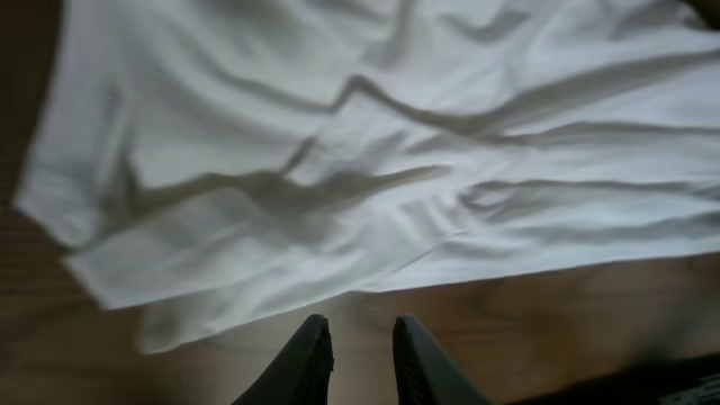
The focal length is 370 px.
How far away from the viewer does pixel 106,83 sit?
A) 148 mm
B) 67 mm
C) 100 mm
A)

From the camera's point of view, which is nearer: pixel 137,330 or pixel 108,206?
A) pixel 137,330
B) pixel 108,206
B)

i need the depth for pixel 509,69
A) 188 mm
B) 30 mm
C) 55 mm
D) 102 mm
A)

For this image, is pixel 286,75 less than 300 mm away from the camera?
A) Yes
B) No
A)

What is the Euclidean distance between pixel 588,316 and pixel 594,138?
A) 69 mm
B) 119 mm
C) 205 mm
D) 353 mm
C)

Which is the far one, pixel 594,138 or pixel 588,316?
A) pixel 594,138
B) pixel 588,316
B)

